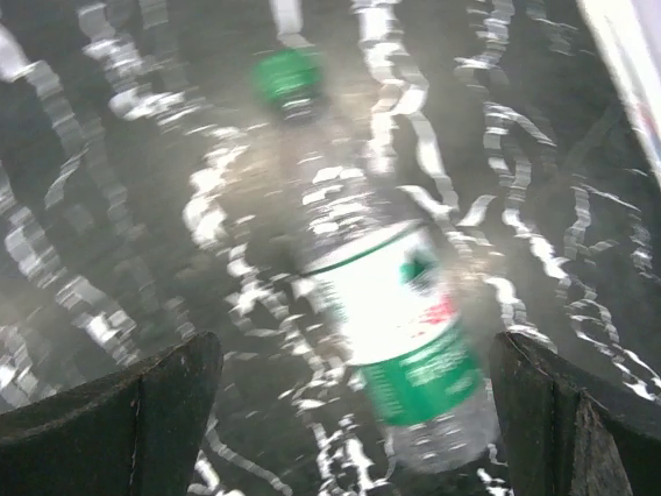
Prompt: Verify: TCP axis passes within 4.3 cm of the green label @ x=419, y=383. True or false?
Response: False

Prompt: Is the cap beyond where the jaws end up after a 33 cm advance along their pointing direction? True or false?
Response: False

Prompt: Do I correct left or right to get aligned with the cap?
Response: Left

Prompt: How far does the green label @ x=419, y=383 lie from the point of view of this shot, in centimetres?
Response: 24.9 cm

